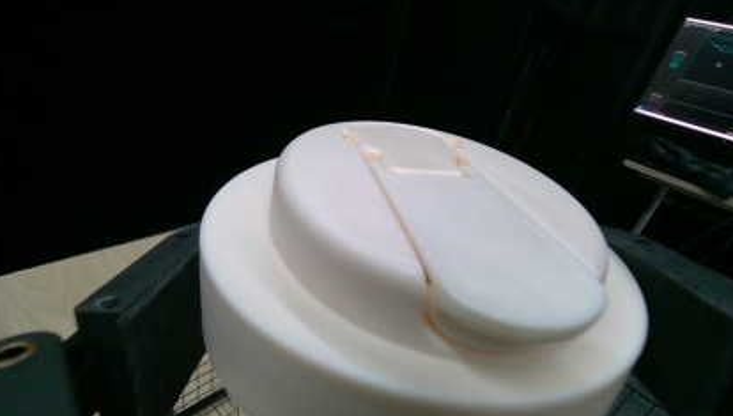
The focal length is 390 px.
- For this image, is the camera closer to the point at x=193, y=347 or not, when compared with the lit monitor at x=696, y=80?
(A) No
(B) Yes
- B
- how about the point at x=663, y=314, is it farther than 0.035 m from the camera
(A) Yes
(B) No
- A
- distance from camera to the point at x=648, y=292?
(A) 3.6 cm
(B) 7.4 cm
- B
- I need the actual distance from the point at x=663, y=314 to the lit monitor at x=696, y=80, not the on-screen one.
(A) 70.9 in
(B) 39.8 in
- A
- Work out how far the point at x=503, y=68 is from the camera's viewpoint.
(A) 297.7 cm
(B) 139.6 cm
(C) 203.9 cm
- B
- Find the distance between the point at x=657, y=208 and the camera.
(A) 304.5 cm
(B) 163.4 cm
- B
